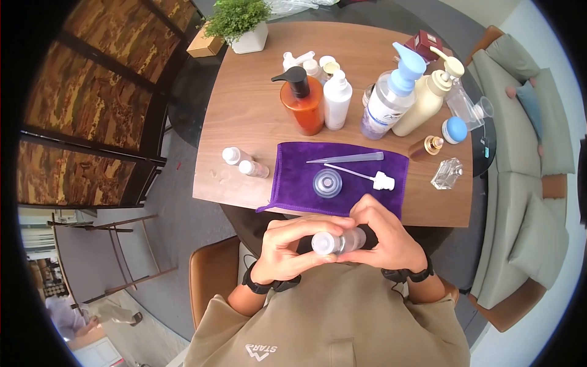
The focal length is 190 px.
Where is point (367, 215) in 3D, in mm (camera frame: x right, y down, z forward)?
(78, 43, 230)

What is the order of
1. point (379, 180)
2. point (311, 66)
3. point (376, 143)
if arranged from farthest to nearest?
1. point (376, 143)
2. point (379, 180)
3. point (311, 66)

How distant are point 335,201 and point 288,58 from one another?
29.3 centimetres

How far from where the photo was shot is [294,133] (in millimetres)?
407

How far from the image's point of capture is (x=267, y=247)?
0.23m

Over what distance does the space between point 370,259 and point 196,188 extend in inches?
16.89

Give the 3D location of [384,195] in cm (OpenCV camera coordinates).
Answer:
(16.0, 3.0, 36.2)

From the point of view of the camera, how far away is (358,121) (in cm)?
39.1

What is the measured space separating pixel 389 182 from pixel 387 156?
0.207 feet

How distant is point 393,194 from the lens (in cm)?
36.3

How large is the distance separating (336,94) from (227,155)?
0.21 metres

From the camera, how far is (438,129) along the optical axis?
365 millimetres

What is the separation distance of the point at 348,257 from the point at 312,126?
0.25m

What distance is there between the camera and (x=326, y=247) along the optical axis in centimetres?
20.5

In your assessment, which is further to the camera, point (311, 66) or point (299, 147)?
point (299, 147)

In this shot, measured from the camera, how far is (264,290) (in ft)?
0.93

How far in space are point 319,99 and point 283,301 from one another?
0.35 metres

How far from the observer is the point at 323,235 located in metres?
0.21

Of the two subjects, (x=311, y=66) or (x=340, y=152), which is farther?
(x=340, y=152)

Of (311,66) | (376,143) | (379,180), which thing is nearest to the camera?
(311,66)

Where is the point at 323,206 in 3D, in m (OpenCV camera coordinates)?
(0.036, 0.051, 0.387)

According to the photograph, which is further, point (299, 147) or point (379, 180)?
point (299, 147)

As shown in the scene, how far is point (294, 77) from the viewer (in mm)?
220
